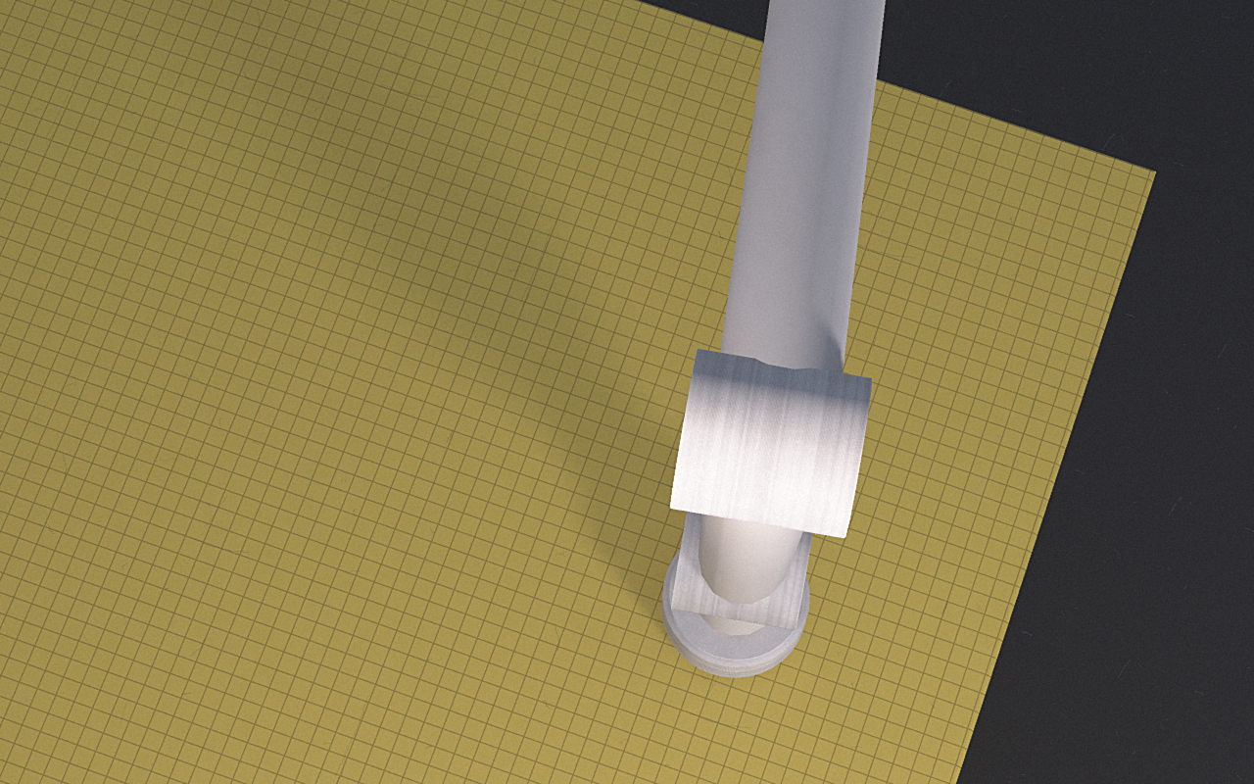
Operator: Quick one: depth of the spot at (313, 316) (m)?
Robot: 2.12 m
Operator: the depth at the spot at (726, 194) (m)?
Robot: 2.15 m
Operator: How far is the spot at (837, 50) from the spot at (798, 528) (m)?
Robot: 0.24 m
